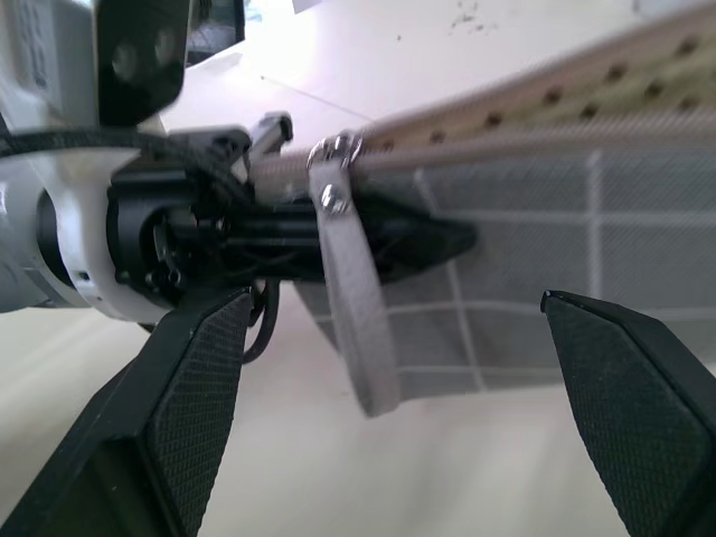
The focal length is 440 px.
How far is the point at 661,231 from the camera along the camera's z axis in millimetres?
119

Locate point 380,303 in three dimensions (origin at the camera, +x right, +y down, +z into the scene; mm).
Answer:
(7, 9, 120)

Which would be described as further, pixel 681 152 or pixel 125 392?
pixel 681 152

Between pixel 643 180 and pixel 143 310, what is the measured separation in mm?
157

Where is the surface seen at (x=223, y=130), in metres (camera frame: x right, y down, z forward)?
(-0.043, -0.046, 0.146)

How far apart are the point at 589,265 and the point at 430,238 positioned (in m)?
0.05

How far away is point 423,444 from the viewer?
0.20 m

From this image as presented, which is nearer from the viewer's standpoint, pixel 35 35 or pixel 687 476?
pixel 687 476

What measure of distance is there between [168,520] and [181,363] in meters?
0.02

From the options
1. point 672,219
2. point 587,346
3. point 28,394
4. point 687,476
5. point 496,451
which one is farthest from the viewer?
point 28,394

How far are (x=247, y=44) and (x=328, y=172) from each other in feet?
2.08

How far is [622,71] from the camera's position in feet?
0.34

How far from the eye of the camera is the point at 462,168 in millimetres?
118

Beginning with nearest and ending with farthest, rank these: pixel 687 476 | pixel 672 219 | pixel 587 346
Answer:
pixel 687 476
pixel 587 346
pixel 672 219

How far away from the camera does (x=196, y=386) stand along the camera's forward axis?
0.07m

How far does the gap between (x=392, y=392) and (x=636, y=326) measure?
74 millimetres

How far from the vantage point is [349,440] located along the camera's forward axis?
0.20 metres

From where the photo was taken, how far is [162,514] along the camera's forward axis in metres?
0.06

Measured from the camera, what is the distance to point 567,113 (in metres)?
0.11

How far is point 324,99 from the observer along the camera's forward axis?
47.5 cm

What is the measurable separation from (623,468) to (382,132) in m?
0.10

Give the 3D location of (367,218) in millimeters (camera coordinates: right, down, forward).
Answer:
(4, -15, 130)
